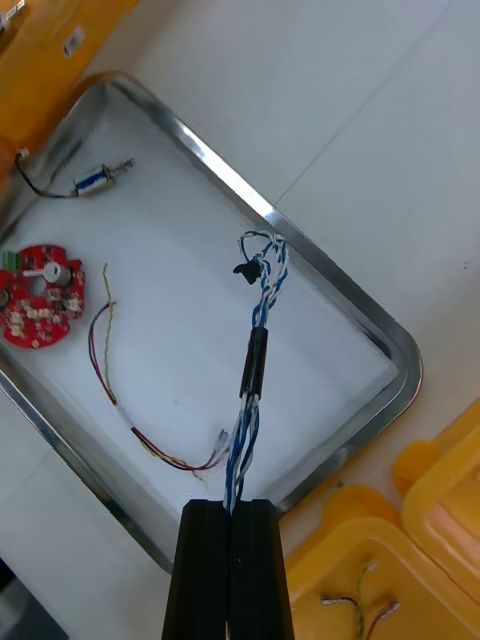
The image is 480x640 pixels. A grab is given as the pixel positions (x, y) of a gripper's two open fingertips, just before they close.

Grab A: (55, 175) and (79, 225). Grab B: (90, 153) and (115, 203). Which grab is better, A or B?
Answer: B

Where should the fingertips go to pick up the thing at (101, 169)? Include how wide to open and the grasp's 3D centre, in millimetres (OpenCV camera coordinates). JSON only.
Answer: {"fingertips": [[74, 213], [119, 148]], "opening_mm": 66, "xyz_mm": [-113, -116, 329]}

